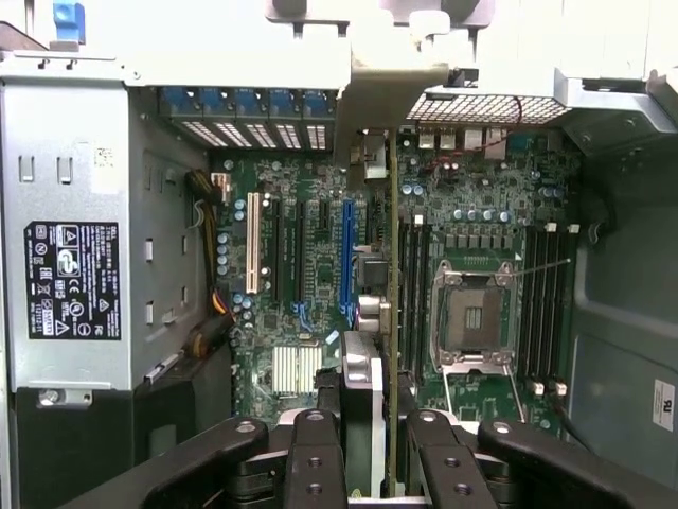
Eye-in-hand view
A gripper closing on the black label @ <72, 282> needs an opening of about 2in.
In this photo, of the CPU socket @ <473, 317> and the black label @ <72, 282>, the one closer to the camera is the black label.
